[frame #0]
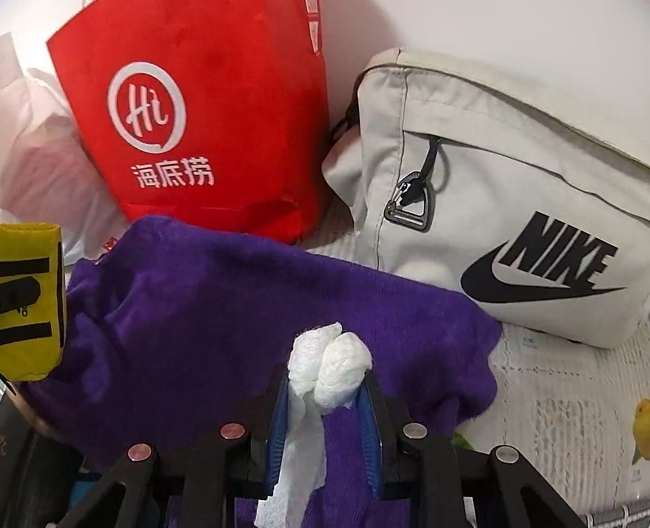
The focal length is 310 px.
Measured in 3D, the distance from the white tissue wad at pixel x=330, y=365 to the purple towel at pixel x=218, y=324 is 6.3 in.
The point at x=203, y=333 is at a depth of 8.9 in.
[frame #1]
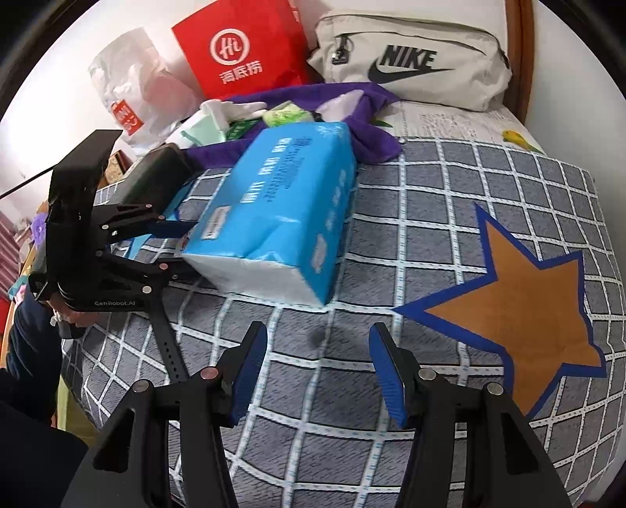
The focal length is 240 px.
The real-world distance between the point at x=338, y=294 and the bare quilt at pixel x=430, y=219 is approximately 3.9 in.
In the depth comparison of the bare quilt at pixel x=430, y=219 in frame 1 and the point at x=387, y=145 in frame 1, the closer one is the bare quilt at pixel x=430, y=219 in frame 1.
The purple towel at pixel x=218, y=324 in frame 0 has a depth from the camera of 9.1 in.
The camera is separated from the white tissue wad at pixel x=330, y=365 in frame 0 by 3.9 in.
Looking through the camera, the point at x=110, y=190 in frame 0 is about 11.0 in away.
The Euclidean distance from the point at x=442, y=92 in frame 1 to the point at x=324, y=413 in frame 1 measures 17.3 in.
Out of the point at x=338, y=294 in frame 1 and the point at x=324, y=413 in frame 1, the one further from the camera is the point at x=338, y=294 in frame 1.
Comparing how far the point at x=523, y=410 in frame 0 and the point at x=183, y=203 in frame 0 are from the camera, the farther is the point at x=183, y=203 in frame 0.
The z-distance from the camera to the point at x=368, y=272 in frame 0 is 8.6 in.
